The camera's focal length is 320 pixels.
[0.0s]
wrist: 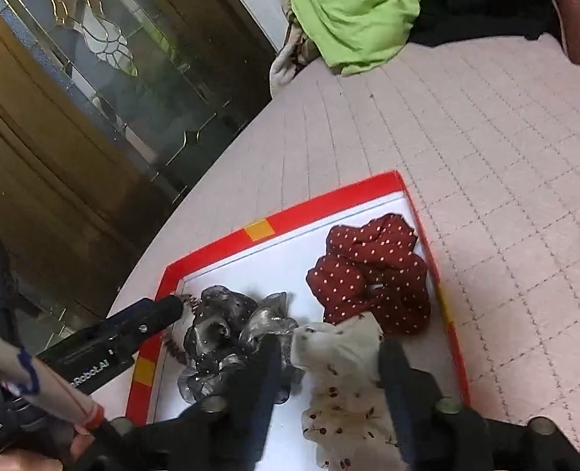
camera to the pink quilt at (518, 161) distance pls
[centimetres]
21.6cm
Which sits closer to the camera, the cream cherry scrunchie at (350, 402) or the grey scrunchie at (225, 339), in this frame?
The cream cherry scrunchie
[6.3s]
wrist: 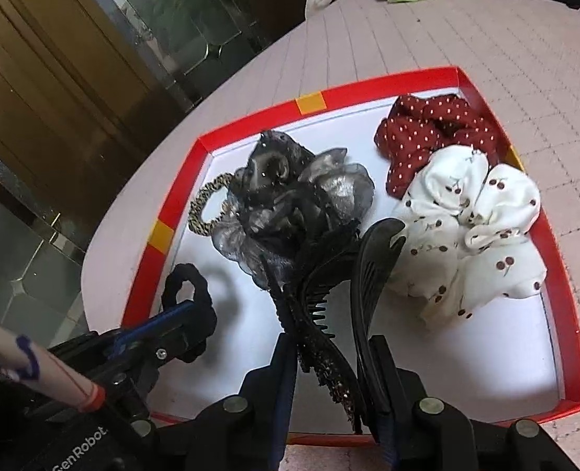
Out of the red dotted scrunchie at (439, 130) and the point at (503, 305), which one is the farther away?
The red dotted scrunchie at (439, 130)
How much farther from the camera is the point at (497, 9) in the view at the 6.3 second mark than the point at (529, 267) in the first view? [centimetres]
13.5cm
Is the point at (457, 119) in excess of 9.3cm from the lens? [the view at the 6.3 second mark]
Yep
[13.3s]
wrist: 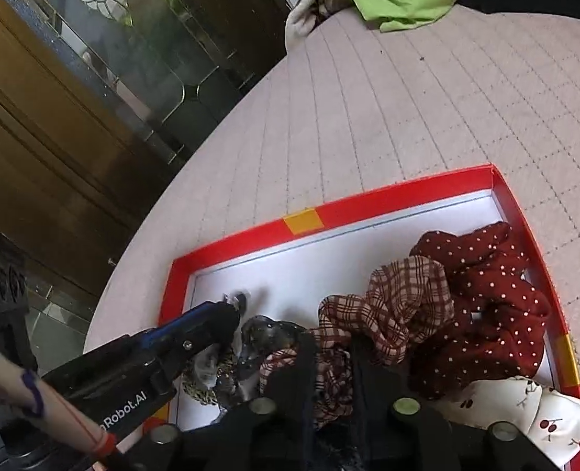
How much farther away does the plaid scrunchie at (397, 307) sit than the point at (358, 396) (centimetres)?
3.7cm
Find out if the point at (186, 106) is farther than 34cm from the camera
Yep
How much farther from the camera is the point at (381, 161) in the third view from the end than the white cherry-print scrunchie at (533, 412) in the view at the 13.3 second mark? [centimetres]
23.2cm
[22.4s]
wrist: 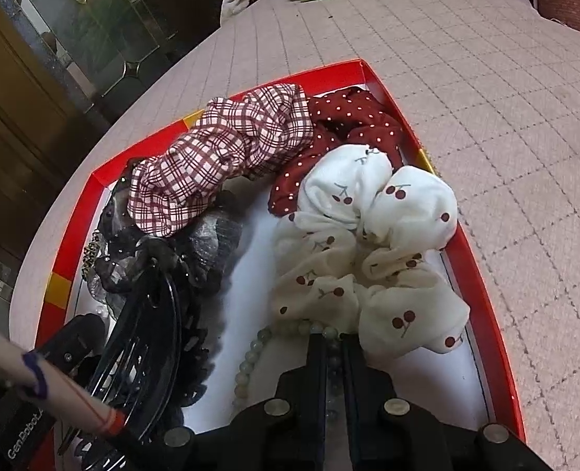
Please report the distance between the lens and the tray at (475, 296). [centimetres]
10.2cm
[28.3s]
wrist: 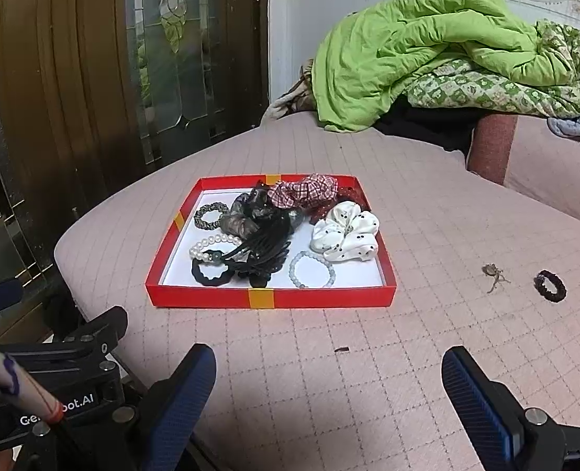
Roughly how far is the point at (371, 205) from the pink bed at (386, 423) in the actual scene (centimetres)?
35.4cm
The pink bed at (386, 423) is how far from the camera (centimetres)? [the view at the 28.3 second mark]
21.8cm
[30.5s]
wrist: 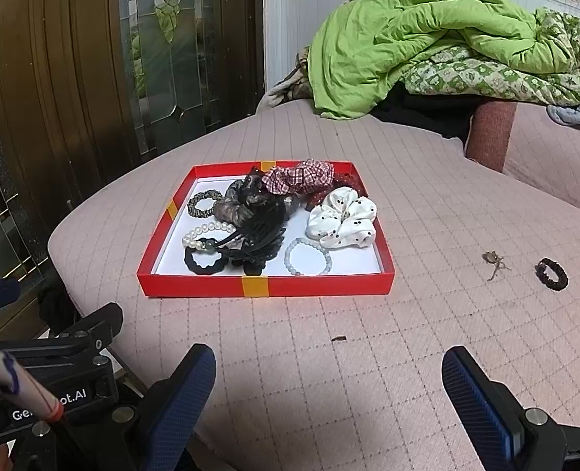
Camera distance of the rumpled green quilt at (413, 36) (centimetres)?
66.2cm
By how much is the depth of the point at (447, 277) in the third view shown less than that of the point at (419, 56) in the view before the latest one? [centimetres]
54.8cm
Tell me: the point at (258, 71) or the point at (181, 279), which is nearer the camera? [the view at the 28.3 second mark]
The point at (181, 279)
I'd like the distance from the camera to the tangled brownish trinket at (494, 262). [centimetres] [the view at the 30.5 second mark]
35.3cm
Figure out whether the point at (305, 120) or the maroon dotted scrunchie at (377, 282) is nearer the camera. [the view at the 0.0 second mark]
The maroon dotted scrunchie at (377, 282)
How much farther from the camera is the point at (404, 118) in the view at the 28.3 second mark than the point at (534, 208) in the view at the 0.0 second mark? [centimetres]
57.4cm
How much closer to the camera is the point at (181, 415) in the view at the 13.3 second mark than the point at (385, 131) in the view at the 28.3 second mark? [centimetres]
56.2cm
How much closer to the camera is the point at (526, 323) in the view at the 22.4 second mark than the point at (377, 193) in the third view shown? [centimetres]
9.1cm
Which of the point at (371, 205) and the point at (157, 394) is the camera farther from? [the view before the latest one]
The point at (371, 205)
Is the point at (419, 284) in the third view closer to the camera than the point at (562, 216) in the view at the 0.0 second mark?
Yep
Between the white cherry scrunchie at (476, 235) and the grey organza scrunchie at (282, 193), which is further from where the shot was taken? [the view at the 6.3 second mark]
The grey organza scrunchie
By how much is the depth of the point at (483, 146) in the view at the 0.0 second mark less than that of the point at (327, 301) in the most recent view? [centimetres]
6.3cm
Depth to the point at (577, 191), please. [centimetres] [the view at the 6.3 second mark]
14.5cm
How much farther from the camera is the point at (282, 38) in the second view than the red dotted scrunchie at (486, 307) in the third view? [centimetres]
42.6cm
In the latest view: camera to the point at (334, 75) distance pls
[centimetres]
73.4cm
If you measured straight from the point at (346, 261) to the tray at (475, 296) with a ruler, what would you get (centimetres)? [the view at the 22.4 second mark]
5.1cm
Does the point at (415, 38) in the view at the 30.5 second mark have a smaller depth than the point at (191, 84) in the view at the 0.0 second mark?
Yep
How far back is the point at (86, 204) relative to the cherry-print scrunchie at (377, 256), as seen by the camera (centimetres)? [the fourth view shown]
13.7cm
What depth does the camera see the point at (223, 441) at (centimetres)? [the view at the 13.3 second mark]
6.1cm
